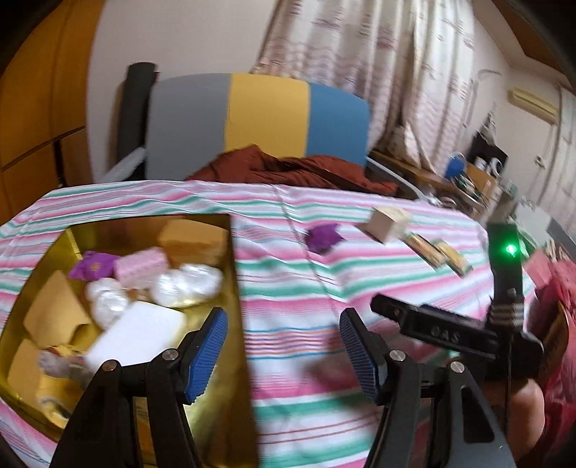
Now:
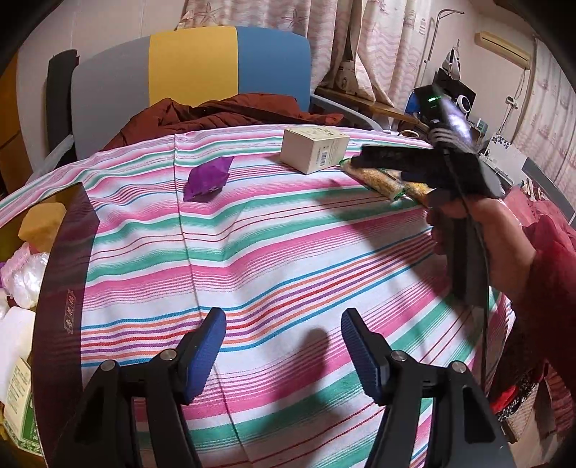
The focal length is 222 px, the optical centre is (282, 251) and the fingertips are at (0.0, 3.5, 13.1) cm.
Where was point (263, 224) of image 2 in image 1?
[367, 277]
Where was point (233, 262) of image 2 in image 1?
[353, 300]
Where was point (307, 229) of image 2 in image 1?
[393, 284]
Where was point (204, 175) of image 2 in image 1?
[325, 235]
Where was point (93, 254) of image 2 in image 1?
[238, 276]
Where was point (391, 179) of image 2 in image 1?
[438, 252]
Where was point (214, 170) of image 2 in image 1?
[334, 234]
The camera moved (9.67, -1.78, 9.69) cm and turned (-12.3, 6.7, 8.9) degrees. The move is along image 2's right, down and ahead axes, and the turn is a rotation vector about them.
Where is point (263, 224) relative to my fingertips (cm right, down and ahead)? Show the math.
Match in image 1: (367, 277)
Lens distortion: too large to triangulate
Depth by eye: about 19.7 cm
Right of the camera = (x - centre x) * depth / focal length = (263 - 282) * 19.7 / 222 = -1.7 cm
Down from the camera = (y - centre y) * depth / focal length = (224 - 251) * 19.7 / 222 = -2.4 cm
Offset = (right, down, depth) - fingertips = (-1.7, -2.4, 19.7) - (0.0, 3.5, 13.1) = (-1.7, -5.9, 6.6) cm
If I closed now, would that point be between the fingertips? no
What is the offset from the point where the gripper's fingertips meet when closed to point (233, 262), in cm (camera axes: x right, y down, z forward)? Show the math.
Match in image 1: (353, 300)
Lens distortion: small
Without the rotation = (353, 300) rotated by (12.3, -6.7, -8.9) degrees = (327, 242)
Parallax in x = 327 - 233 = 94 px
Pixels from centre = 327 - 282 = 45 px
Depth = (focal length * move right - pixels from centre * move ahead) / parallax = (222 * 9.67 - 45 * 9.69) / 94 = (2146.74 - 436.05) / 94 = 1710.69 / 94 = 18.2 cm
Right of the camera: about -4.2 cm
Down from the camera: about 0.9 cm
Offset = (right, down, depth) - fingertips = (-4.2, 0.9, 18.2) - (0.0, 3.5, 13.1) = (-4.2, -2.6, 5.1) cm
If I closed now, would that point be between the fingertips? no
